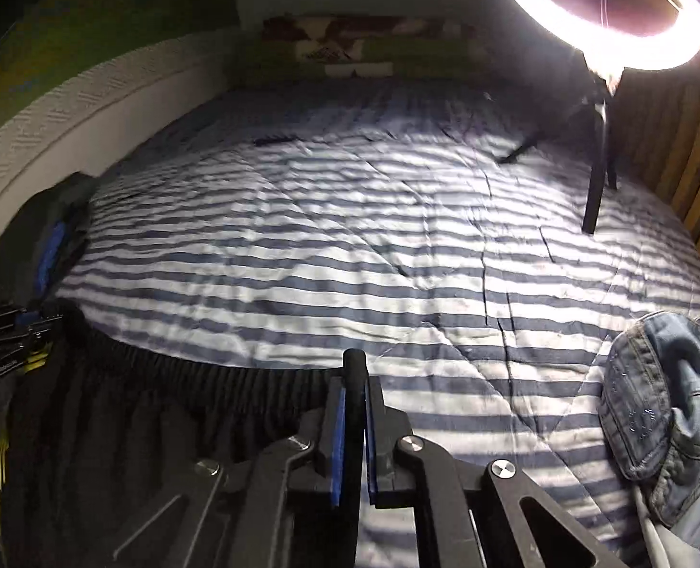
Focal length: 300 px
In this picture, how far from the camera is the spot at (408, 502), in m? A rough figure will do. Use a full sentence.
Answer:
The distance between the camera and the spot at (408, 502) comes out to 0.06 m.
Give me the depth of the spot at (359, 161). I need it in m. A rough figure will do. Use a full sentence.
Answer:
In this image, the depth of the spot at (359, 161) is roughly 0.34 m.
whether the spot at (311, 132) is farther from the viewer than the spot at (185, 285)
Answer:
Yes
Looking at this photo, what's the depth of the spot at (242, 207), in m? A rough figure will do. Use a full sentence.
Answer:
The spot at (242, 207) sits 0.30 m from the camera.
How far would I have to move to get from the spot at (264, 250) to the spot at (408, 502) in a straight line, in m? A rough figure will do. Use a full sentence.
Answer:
The spot at (264, 250) and the spot at (408, 502) are 0.22 m apart.
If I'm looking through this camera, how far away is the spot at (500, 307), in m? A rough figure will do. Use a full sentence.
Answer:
Measured from the camera, the spot at (500, 307) is 0.18 m away.
